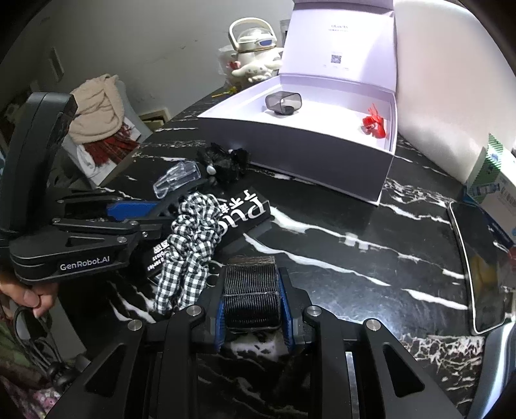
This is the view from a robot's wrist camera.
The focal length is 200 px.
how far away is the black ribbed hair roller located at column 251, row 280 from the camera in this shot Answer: I'd say 9.8 cm.
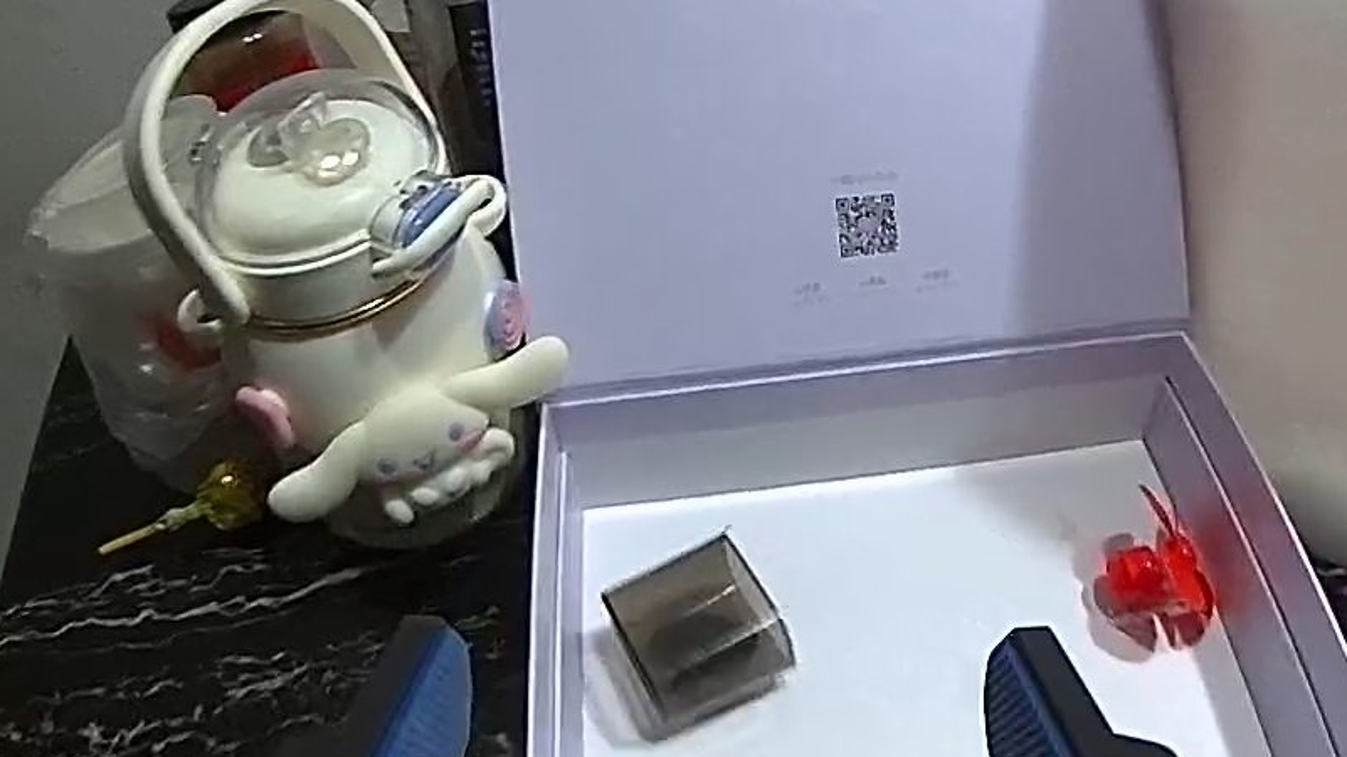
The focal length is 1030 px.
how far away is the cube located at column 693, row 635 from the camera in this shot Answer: I'd say 29.1 cm.
